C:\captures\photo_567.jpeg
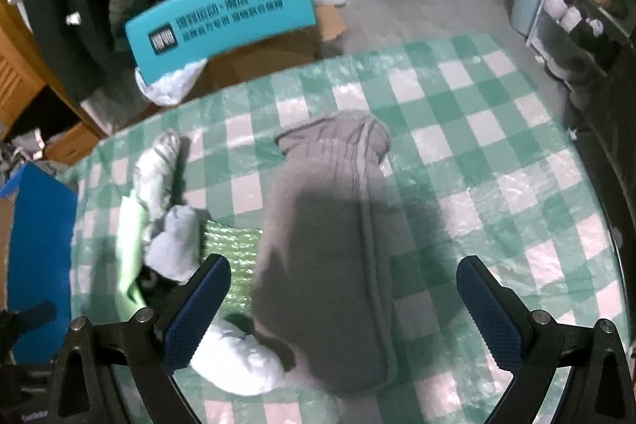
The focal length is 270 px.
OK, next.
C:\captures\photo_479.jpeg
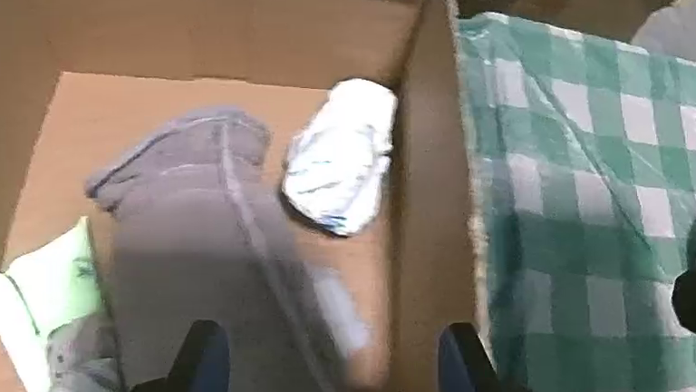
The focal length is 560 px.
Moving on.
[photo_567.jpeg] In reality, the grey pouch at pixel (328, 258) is 95 mm wide.
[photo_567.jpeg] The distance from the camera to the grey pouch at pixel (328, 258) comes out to 176 mm.
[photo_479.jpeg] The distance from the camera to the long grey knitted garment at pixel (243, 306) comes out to 229 mm.
